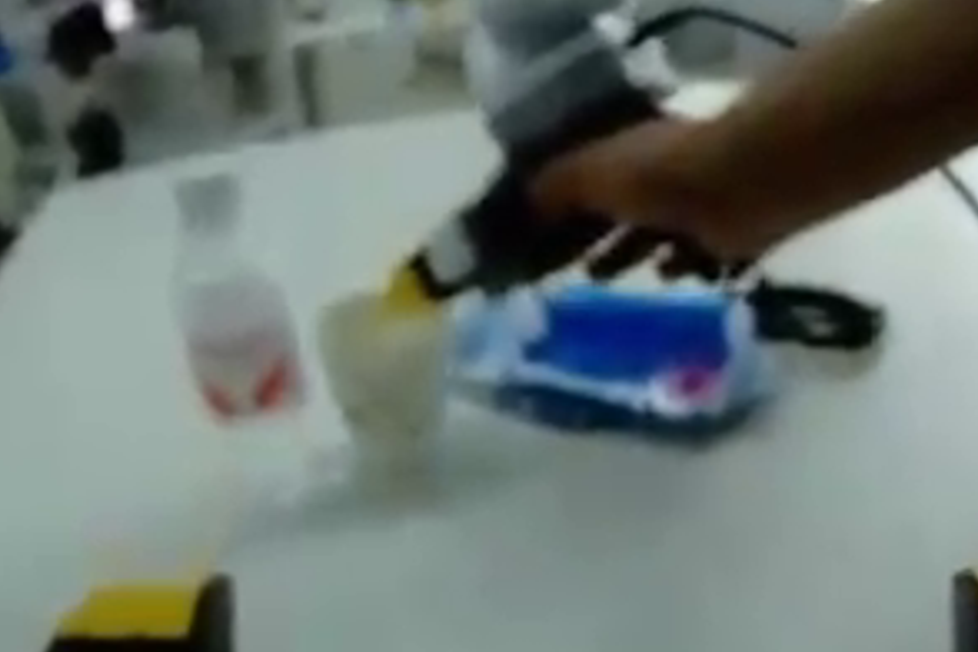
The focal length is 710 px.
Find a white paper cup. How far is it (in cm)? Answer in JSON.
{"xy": [380, 354], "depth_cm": 32.7}
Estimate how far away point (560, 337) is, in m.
0.444
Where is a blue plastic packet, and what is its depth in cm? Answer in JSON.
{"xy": [670, 364], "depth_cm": 41.9}
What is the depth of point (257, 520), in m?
0.322
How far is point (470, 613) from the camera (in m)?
0.278
